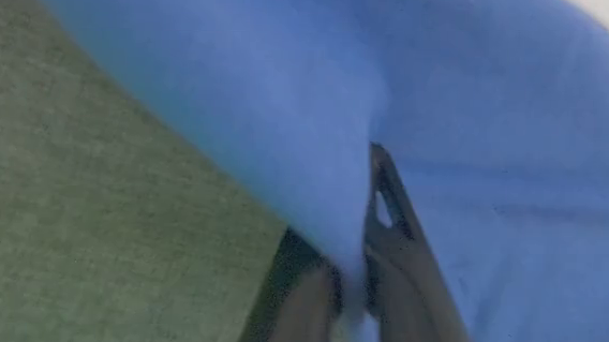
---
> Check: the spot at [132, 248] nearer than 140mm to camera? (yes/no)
Yes.
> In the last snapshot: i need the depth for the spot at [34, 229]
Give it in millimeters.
About 100mm.
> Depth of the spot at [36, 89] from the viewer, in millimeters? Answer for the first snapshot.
About 98mm.
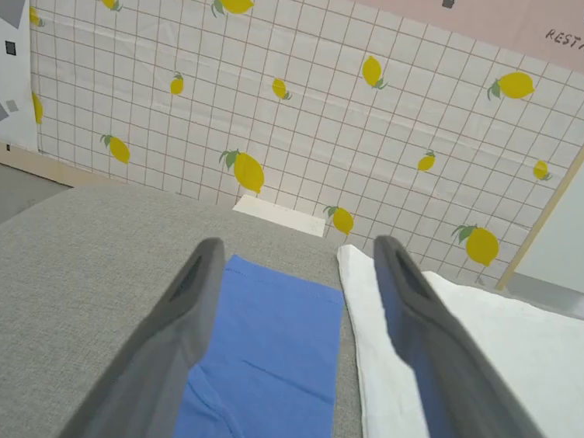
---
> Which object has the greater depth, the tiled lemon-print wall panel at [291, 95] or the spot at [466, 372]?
The tiled lemon-print wall panel at [291, 95].
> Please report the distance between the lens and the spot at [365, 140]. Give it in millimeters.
About 850mm.
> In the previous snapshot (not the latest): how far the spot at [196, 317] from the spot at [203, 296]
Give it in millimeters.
About 5mm.
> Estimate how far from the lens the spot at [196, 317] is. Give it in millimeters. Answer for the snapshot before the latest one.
About 120mm.
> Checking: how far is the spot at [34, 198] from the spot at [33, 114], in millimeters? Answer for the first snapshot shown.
About 16mm.
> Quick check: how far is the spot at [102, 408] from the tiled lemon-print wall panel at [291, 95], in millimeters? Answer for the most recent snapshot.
About 830mm.
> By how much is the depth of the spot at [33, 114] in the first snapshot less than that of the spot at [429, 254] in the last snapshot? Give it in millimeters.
843mm.
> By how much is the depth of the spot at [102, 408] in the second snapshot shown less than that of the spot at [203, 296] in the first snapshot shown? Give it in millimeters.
60mm.
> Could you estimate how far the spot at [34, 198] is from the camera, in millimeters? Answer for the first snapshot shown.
About 99mm.
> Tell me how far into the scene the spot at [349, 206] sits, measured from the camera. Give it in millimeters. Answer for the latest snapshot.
About 922mm.
